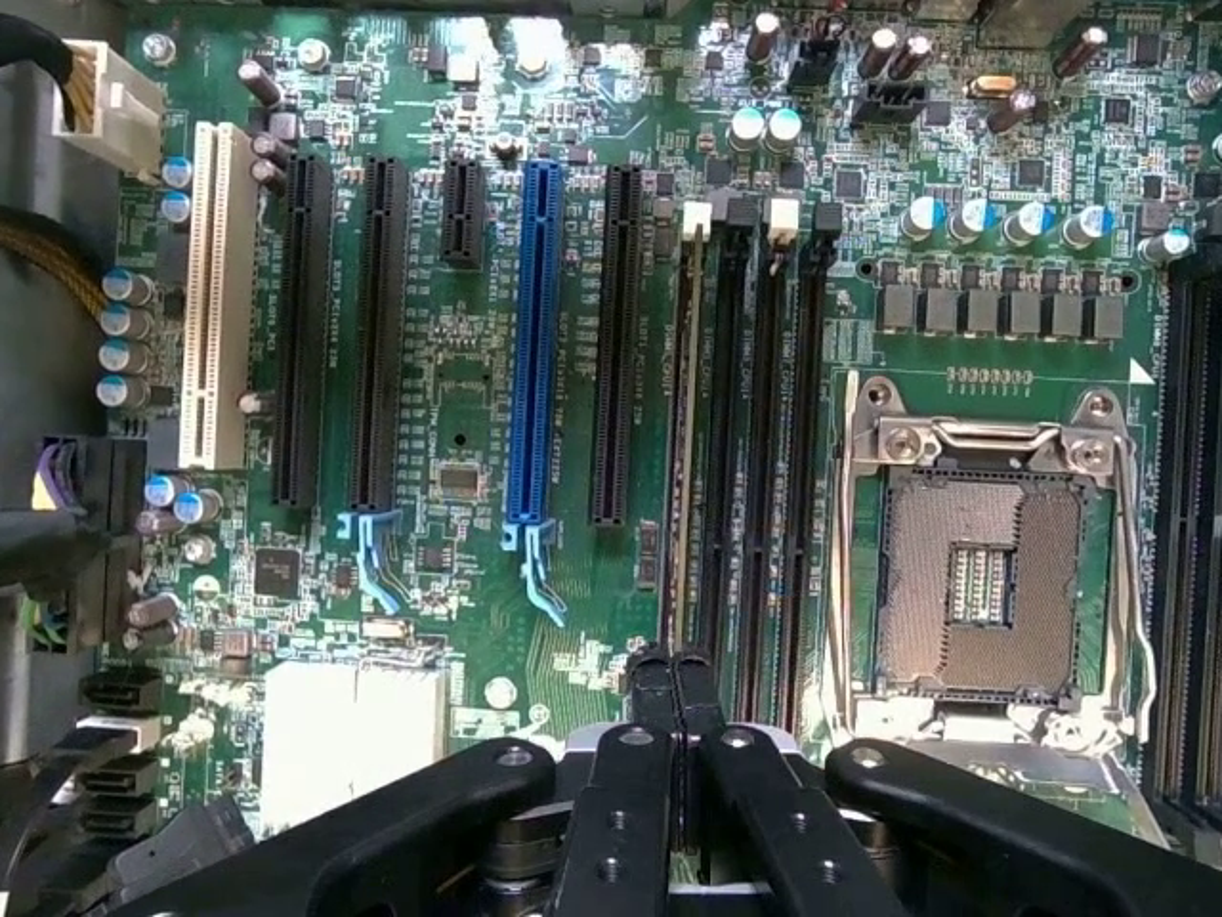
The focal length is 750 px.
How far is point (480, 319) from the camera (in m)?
0.196
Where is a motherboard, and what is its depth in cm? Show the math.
Pixel: (548, 344)
Edges: (113, 412), (1159, 421)
Size in the image = sqrt((1159 - 113)^2 + (421 - 412)^2) = 1046 px
Real size ≈ 27.2 cm
Depth = focal length * real size / size in the image = 750 * 27.2 / 1046 = 19.5 cm
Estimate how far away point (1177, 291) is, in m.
0.187
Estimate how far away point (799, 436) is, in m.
0.189
